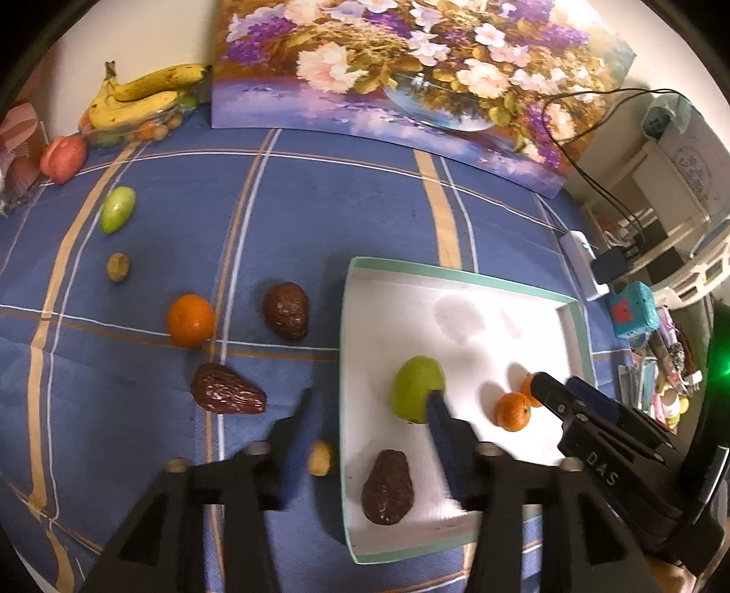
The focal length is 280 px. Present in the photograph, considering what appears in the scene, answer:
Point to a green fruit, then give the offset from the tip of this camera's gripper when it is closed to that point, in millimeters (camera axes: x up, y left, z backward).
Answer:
(417, 387), offset (-11, -33, -52)

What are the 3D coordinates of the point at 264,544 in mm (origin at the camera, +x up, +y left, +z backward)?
(-49, 23, -43)

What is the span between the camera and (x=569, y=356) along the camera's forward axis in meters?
0.280

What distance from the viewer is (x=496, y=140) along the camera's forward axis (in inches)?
12.69

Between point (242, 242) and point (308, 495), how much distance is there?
8.33 inches

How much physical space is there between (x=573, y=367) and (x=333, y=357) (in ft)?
0.944

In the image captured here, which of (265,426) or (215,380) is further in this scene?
(265,426)

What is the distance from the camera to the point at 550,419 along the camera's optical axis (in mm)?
241

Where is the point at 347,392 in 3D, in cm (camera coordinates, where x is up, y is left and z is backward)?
(-5.3, 1.6, -20.1)

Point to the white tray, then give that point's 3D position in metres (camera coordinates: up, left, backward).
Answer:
[460,276], at (0.040, -0.083, -0.242)

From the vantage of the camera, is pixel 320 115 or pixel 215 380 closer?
pixel 215 380

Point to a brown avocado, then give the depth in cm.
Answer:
(388, 488), 16.2 cm

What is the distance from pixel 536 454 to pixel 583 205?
1.961ft

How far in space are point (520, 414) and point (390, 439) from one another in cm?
11.4

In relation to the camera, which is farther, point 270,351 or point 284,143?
point 284,143

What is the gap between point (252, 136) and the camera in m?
0.276

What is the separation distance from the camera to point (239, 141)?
26.7cm

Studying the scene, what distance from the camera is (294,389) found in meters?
0.194

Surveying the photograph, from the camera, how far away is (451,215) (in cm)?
29.5

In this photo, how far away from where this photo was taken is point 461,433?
0.085 metres
